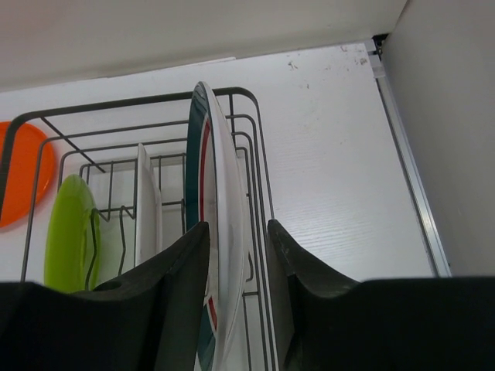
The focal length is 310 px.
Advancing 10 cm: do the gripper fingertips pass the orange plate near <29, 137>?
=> No
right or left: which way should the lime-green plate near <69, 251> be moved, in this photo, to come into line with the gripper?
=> Right
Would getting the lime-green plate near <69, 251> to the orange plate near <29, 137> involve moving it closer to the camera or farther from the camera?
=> Farther
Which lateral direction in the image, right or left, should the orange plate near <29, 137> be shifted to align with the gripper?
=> Right
